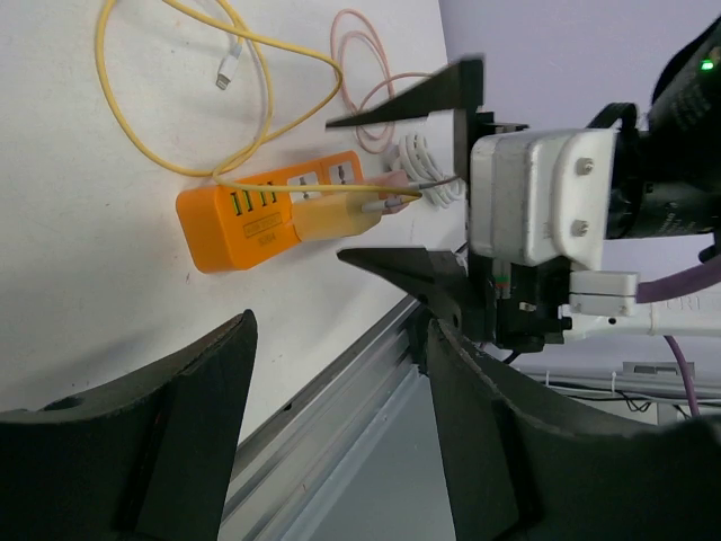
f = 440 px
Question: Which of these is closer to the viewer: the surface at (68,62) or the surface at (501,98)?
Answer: The surface at (68,62).

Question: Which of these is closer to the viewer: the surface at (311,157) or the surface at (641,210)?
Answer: The surface at (641,210).

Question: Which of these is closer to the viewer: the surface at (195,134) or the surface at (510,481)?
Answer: The surface at (510,481).

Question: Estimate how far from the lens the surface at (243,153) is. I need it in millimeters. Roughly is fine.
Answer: Approx. 288 mm.

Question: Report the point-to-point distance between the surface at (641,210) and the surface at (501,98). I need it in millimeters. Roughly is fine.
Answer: Approx. 575 mm.

